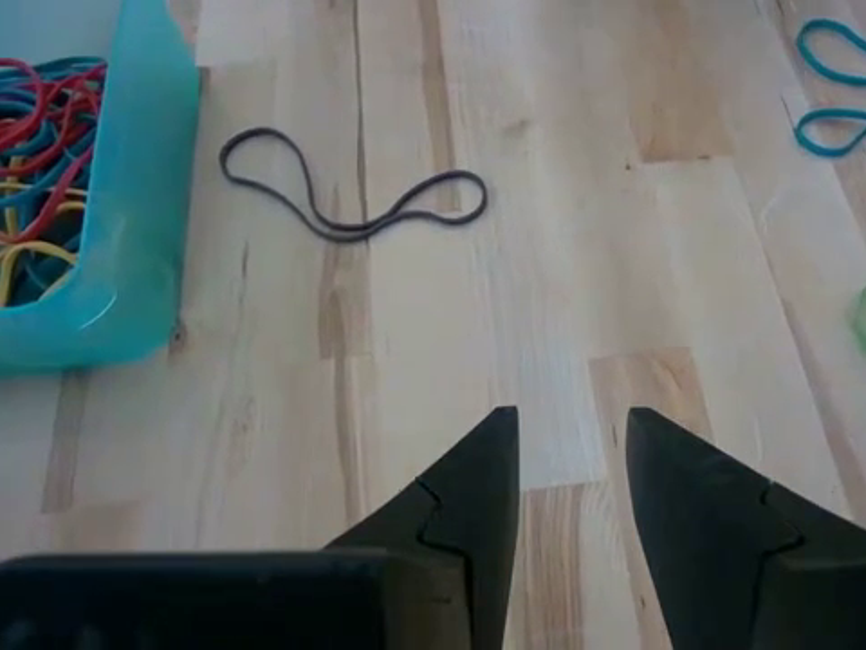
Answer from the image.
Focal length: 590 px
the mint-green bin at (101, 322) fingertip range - 0.19 m
